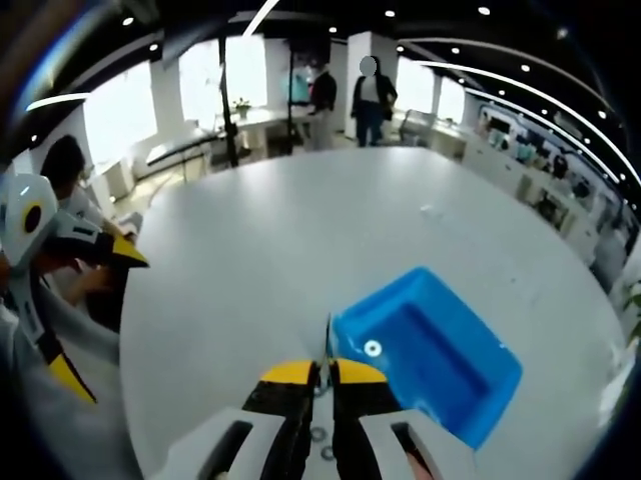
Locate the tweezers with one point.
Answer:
(328, 345)

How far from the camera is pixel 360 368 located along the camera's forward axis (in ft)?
0.29

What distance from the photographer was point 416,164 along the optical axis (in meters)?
0.66

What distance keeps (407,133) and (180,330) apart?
8.543 ft

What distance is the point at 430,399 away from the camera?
158 mm

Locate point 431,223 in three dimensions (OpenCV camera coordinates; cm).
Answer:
(21.4, -6.4, 38.1)

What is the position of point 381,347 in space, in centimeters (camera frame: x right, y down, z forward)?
(6.1, 9.7, 20.4)

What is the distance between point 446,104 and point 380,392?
18.120 feet

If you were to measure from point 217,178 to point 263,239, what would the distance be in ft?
1.15

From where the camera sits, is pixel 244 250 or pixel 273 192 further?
pixel 273 192

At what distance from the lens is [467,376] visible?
0.17 metres

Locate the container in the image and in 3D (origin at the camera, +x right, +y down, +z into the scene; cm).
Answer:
[446,365], at (13.5, 12.0, 18.3)

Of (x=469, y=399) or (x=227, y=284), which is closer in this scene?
(x=469, y=399)

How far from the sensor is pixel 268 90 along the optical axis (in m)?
2.60

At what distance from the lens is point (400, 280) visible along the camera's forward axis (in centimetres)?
21.1

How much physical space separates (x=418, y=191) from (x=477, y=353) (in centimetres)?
42.5

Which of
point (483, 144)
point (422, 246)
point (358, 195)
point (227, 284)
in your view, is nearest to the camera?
point (227, 284)

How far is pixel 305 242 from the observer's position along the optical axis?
326 millimetres

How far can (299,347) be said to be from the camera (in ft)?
0.68
